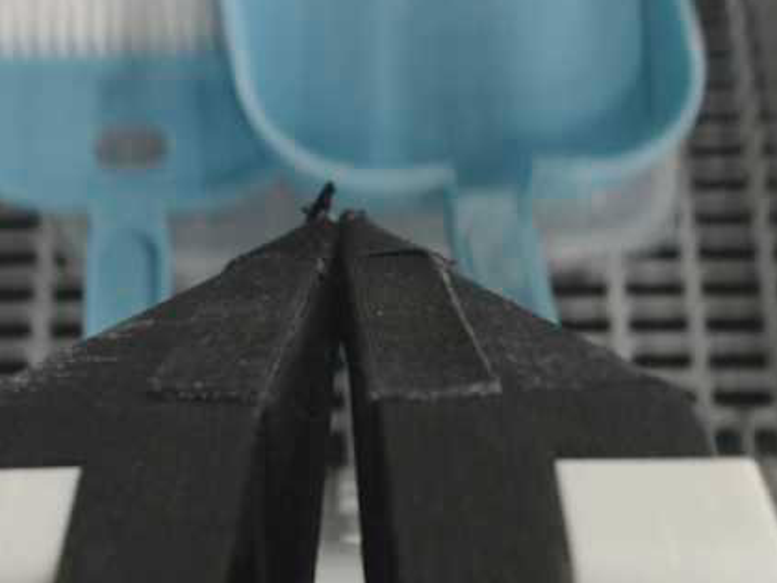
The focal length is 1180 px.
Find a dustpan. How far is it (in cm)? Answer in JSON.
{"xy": [468, 39], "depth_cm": 40.8}
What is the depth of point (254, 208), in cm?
38.2
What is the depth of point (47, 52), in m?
0.397
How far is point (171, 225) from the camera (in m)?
0.376
